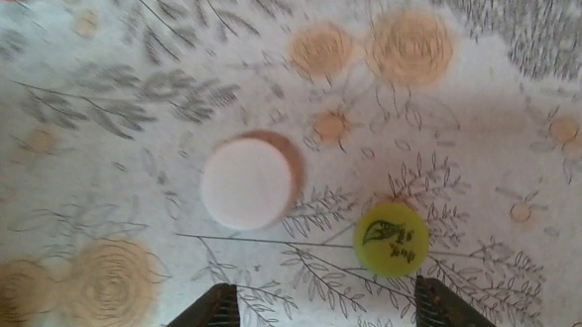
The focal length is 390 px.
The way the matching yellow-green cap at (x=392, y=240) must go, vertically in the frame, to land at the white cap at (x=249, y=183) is up.
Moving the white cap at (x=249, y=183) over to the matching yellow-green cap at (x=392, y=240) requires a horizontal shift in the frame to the right.
